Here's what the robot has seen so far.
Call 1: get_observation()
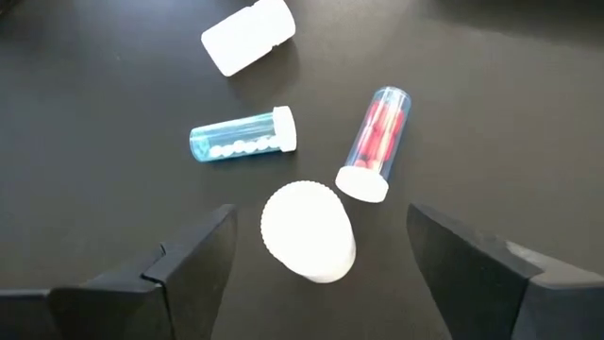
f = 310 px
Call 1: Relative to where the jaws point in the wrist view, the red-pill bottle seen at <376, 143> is 1 cm up.
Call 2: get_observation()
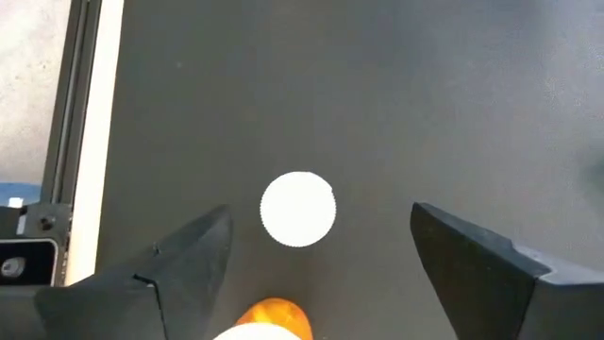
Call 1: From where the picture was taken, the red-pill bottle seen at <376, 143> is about 16 cm away.
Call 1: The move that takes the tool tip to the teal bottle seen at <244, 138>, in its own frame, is 4 cm to the left, 1 cm up and 9 cm forward.
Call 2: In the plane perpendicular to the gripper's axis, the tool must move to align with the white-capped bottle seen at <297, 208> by 1 cm to the left and 0 cm up.
